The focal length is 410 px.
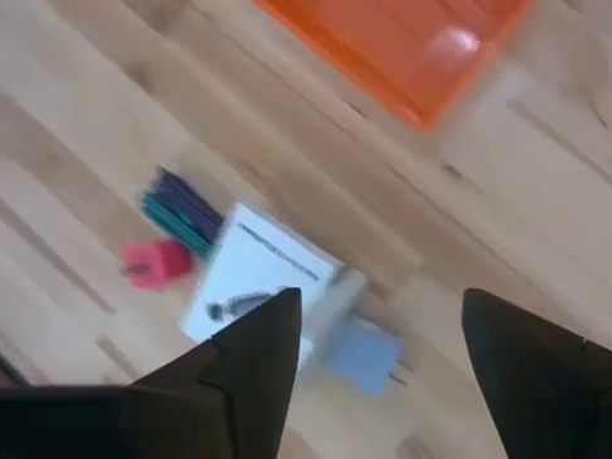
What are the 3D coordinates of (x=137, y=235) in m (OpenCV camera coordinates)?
(-0.143, 0.005, 0.366)

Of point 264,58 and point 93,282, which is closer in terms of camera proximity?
point 264,58

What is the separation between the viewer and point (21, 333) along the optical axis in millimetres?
435

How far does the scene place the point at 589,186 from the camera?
23.9cm

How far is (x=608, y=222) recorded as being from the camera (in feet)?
0.782

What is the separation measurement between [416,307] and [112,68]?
305mm

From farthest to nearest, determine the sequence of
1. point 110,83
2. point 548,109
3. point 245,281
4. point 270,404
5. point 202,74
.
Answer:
point 110,83, point 202,74, point 245,281, point 548,109, point 270,404

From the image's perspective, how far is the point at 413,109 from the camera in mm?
223

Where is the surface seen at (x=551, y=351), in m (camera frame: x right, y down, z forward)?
(0.042, 0.021, 0.066)

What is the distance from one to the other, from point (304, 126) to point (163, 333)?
218 mm

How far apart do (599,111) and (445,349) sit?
183 mm

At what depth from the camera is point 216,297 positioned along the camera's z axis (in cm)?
30.5

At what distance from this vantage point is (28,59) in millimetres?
377

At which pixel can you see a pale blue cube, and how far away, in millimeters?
[362, 357], 283 millimeters

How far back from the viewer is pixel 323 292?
0.267 meters

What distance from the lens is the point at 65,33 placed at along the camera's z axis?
359 mm

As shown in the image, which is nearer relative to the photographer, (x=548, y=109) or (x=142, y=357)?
(x=548, y=109)

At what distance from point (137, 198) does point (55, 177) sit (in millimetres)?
88
